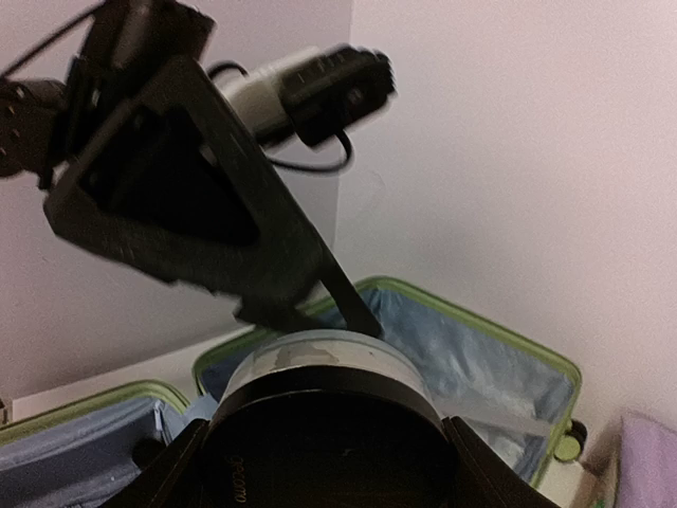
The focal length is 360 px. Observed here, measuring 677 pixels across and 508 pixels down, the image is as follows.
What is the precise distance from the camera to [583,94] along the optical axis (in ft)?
1.190

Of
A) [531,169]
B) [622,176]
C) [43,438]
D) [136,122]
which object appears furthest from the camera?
[531,169]

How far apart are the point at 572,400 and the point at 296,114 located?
48.1 centimetres

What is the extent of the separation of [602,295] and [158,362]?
2.374 feet

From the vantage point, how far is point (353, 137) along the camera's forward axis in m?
0.695

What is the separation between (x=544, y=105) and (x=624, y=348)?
355 millimetres

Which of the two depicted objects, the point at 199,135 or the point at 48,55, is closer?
the point at 199,135

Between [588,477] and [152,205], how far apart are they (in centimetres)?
64.2

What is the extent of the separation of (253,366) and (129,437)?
414mm

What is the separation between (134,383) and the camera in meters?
0.384

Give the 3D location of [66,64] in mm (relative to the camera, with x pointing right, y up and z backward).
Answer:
(-355, 256, -351)

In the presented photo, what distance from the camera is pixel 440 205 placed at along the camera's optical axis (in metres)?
0.585

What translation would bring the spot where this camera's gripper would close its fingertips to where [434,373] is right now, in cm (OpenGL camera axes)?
(18.2, -15.5, -50.6)

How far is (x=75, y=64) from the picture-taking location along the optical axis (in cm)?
14.5

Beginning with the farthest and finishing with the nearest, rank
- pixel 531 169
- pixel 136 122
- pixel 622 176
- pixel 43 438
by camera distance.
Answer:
pixel 531 169
pixel 622 176
pixel 43 438
pixel 136 122

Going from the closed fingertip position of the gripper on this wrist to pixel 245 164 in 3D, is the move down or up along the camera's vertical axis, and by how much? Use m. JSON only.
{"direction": "up", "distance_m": 0.075}

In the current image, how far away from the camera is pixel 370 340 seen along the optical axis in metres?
0.094

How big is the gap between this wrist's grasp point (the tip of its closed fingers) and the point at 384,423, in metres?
0.034

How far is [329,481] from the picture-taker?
6.9cm

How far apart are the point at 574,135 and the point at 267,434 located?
50.3 centimetres

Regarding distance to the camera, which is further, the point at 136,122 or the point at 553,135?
the point at 553,135

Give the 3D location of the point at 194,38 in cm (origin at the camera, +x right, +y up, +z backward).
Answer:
(-7.7, 12.1, -16.9)

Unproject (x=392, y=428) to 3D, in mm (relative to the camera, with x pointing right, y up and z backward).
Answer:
(13, -35, -68)

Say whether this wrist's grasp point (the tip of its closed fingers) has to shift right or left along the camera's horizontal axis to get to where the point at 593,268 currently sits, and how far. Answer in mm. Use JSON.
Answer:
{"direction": "right", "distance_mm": 358}

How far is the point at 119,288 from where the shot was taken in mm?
528

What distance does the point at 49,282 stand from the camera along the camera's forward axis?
44.6cm
